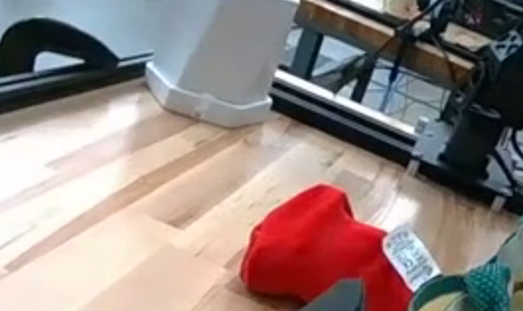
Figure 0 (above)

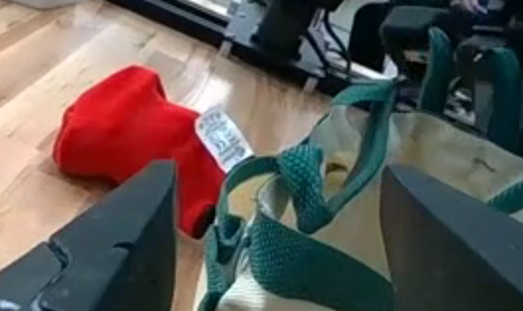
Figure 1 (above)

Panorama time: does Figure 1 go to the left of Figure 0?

no

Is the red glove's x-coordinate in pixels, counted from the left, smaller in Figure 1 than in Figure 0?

yes

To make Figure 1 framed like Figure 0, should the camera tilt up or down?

up

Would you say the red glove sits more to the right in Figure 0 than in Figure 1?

yes

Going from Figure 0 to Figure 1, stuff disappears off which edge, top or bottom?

top

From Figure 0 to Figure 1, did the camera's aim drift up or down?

down

